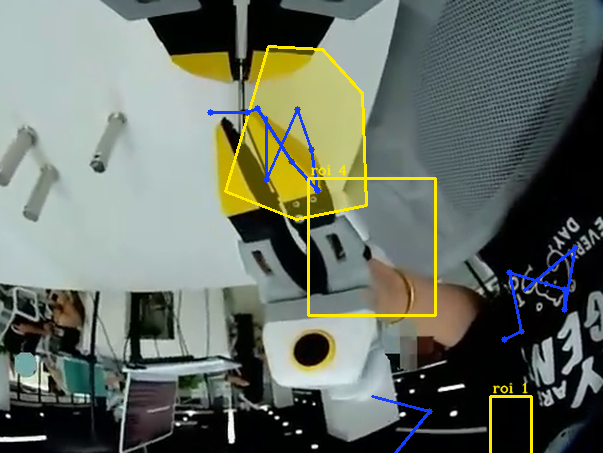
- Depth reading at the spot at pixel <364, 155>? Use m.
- 0.317 metres
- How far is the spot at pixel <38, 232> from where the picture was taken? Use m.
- 0.254 metres
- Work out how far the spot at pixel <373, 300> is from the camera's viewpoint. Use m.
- 0.166 metres
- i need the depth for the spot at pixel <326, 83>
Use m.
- 0.205 metres
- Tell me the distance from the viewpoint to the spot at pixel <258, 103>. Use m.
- 0.207 metres
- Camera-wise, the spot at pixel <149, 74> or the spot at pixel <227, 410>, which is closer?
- The spot at pixel <149, 74>
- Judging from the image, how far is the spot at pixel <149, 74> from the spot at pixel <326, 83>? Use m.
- 0.149 metres
